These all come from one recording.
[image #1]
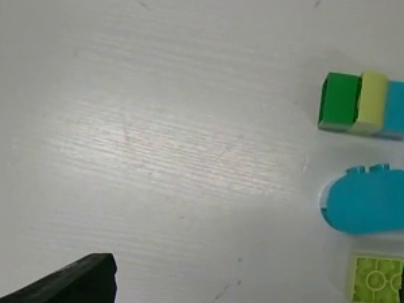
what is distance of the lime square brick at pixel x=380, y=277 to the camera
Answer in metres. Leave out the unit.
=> 0.324
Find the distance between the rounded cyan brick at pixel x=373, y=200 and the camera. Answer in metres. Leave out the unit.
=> 0.319
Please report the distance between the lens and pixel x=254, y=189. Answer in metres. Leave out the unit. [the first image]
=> 0.357
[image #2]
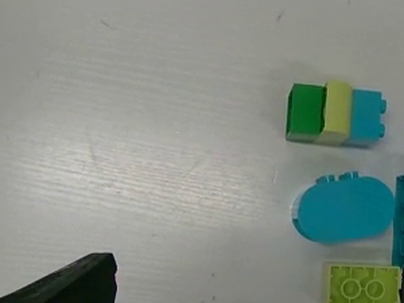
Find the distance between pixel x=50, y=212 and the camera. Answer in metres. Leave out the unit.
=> 0.362
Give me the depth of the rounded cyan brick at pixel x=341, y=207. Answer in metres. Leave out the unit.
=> 0.322
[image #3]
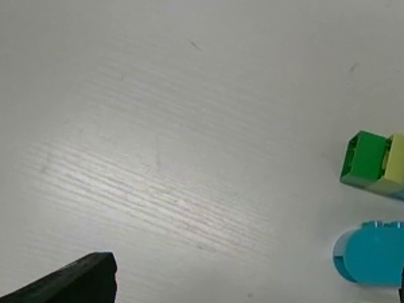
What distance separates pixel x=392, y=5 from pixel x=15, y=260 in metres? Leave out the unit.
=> 0.326
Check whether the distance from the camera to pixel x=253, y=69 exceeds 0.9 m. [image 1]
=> no
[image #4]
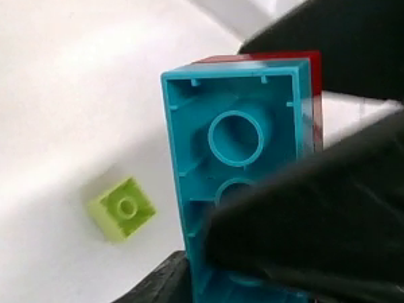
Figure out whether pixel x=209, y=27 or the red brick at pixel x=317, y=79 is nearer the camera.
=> red brick at pixel x=317, y=79
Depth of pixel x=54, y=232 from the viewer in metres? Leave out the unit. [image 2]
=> 0.360
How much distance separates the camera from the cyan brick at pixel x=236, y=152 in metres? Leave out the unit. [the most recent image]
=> 0.125
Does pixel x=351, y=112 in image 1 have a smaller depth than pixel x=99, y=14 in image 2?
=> yes
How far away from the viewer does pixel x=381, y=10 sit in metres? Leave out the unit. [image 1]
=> 0.361
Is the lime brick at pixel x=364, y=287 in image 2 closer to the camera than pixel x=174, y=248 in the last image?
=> yes
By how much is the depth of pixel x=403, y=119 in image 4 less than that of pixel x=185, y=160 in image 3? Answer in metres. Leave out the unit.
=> 0.297
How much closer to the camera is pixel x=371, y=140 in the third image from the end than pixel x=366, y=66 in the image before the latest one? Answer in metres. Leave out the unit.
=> 0.058
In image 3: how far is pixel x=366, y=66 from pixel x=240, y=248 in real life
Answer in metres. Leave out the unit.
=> 0.164
